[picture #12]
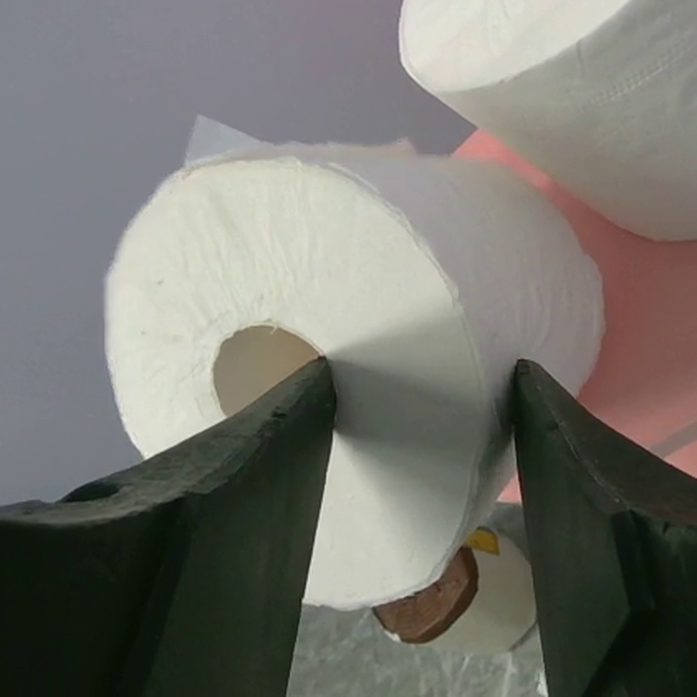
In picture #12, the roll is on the right.
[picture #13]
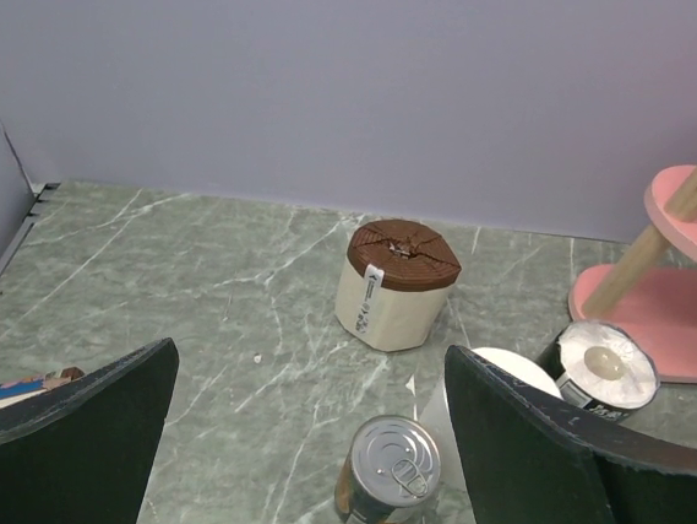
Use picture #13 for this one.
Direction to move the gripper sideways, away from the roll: left.
